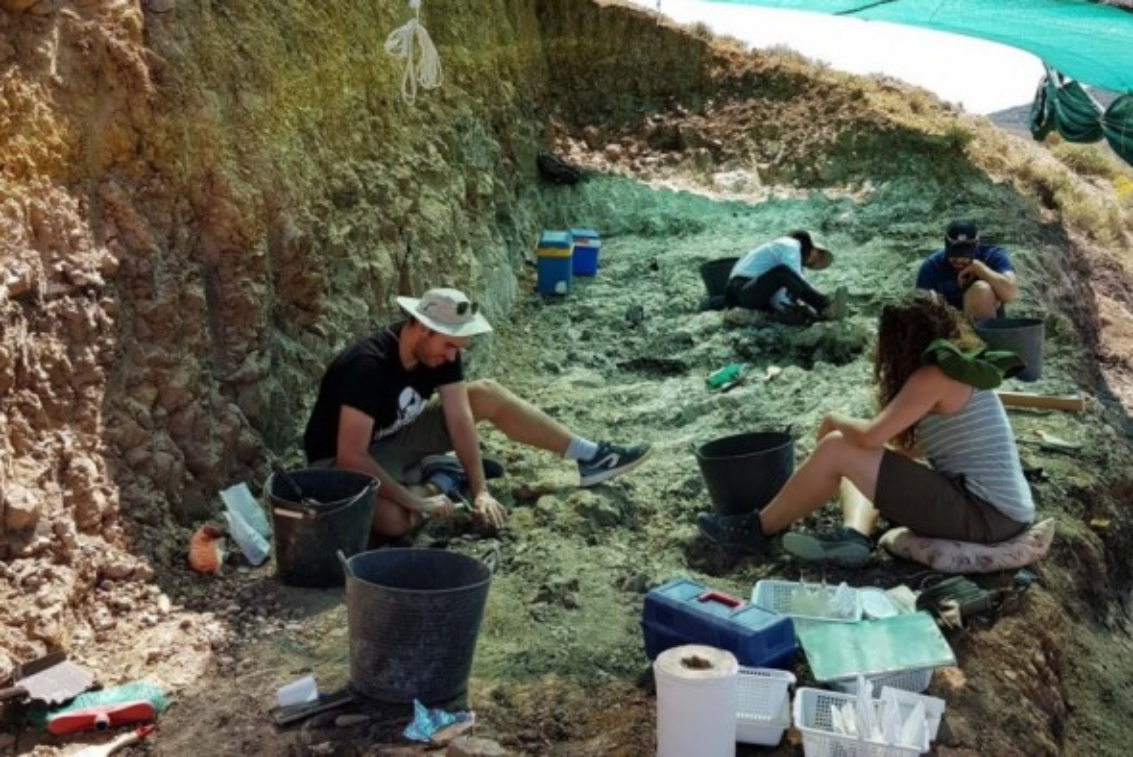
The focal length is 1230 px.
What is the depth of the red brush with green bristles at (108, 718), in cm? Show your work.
Endpoints: (46, 725), (155, 711)
Actual span ≈ 32.9 cm
Span in pixels = sqrt((155 - 46)^2 + (725 - 711)^2) = 110 px
Depth = focal length * actual span / span in pixels = 1230 * 32.9 / 110 = 367.9 cm
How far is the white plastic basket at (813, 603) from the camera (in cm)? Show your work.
Endpoints: (750, 596), (860, 604)
Actual span ≈ 39.4 cm
Span in pixels = sqrt((860 - 750)^2 + (604 - 596)^2) = 110 px
Depth = focal length * actual span / span in pixels = 1230 * 39.4 / 110 = 440.6 cm
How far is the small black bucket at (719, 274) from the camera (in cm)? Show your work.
Endpoints: (719, 257), (719, 296)
Actual span ≈ 28.7 cm
Span in pixels = 296 - 257 = 39 px
Depth = focal length * actual span / span in pixels = 1230 * 28.7 / 39 = 905.2 cm
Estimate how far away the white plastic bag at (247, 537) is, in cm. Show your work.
Endpoints: (226, 510), (265, 561)
Actual span ≈ 25.1 cm
Span in pixels = sqrt((265 - 226)^2 + (561 - 510)^2) = 64 px
Depth = focal length * actual span / span in pixels = 1230 * 25.1 / 64 = 482.4 cm
